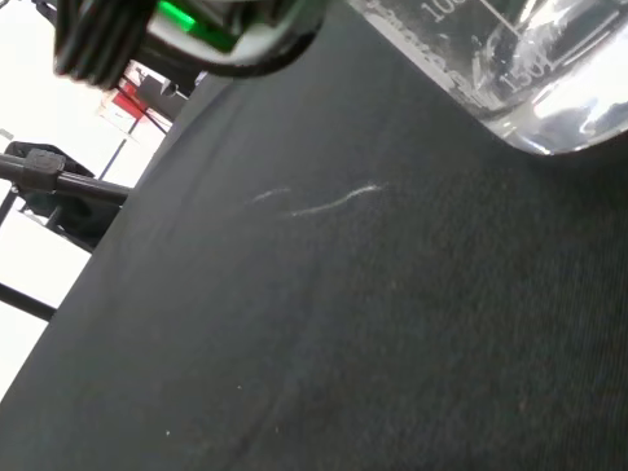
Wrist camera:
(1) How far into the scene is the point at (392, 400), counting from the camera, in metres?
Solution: Approximately 0.147 metres
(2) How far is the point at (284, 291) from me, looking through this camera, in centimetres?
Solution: Approximately 23.1 centimetres
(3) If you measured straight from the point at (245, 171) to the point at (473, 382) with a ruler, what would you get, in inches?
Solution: Approximately 10.3 inches
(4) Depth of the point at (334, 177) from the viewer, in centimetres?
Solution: Approximately 25.5 centimetres
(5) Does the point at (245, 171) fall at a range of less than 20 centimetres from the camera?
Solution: No
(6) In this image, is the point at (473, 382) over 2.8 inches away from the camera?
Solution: Yes
